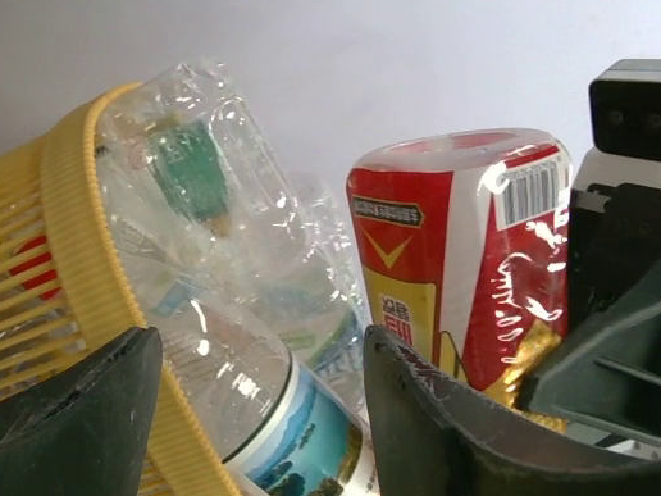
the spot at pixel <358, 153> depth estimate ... 52.7 centimeters.
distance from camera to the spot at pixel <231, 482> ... 18.6 centimeters.
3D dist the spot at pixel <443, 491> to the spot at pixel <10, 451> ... 5.7 centimeters.
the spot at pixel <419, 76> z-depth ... 50.9 centimeters.
